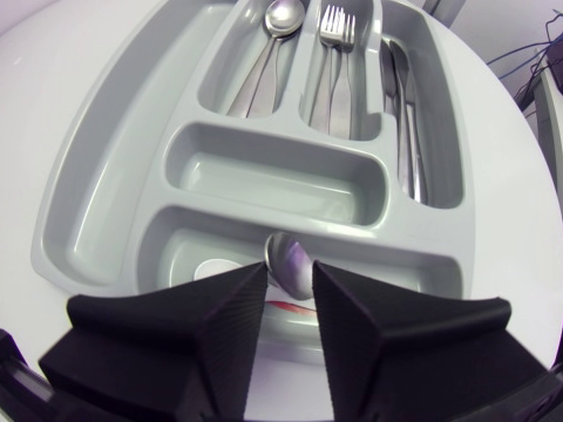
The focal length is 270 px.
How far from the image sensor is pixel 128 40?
0.531ft

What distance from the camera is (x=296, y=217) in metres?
0.135

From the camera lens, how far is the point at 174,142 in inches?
5.54

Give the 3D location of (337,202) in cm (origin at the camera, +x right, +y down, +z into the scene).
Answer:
(3.6, -0.6, 17.0)

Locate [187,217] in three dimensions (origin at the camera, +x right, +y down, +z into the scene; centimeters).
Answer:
(-5.3, 0.4, 14.4)

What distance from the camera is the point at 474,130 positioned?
22.7cm

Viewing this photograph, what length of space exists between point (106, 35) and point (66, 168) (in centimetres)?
24.2

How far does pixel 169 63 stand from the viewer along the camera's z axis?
218mm

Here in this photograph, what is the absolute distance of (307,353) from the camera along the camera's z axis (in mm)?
121

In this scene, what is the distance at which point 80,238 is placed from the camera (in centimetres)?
15.5

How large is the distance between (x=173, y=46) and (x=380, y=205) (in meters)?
0.252

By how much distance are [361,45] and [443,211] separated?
7.47 inches

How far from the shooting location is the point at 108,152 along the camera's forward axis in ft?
0.577

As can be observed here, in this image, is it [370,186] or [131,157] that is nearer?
[370,186]

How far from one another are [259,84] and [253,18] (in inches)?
3.49

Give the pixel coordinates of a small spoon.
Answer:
(285, 258)

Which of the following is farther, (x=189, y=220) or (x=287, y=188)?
(x=287, y=188)

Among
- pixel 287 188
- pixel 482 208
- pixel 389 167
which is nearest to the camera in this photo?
pixel 389 167
